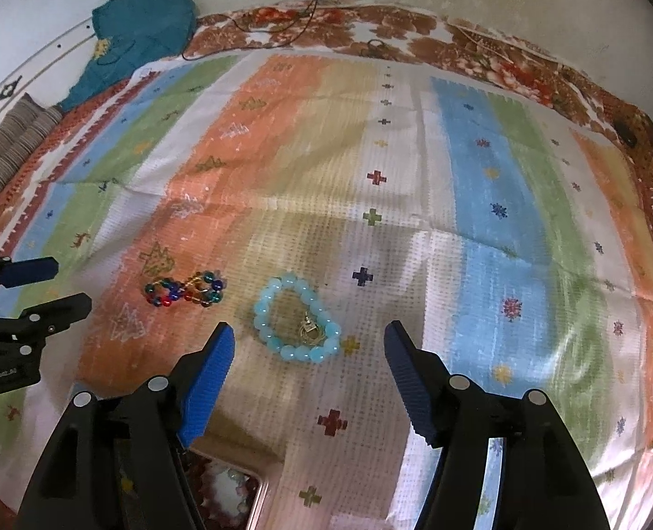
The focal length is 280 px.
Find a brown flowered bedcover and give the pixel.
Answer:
[407,23]

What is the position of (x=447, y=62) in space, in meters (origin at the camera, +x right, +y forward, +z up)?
(0.273, 0.462, 0.441)

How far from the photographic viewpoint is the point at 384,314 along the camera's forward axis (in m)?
0.209

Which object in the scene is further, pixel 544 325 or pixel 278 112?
pixel 278 112

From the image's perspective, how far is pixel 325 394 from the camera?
0.182 meters

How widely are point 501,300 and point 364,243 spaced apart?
0.133 meters

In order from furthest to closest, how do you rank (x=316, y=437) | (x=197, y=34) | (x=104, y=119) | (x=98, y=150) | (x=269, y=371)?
1. (x=197, y=34)
2. (x=104, y=119)
3. (x=98, y=150)
4. (x=269, y=371)
5. (x=316, y=437)

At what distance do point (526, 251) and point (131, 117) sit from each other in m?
0.627

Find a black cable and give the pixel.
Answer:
(311, 4)

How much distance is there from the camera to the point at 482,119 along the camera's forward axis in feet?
1.154

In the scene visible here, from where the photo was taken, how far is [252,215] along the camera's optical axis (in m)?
0.257

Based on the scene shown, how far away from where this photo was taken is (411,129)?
321 mm

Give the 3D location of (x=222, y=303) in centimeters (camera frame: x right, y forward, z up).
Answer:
(-8.4, 21.7, -3.2)

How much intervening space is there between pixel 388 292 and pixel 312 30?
66.6cm

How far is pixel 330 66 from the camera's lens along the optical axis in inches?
16.52

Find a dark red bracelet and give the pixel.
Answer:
(218,517)

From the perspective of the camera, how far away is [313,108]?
0.344 metres

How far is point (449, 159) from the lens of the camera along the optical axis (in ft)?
0.961

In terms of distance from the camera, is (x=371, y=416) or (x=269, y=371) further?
(x=269, y=371)

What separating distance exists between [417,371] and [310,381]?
0.120 meters
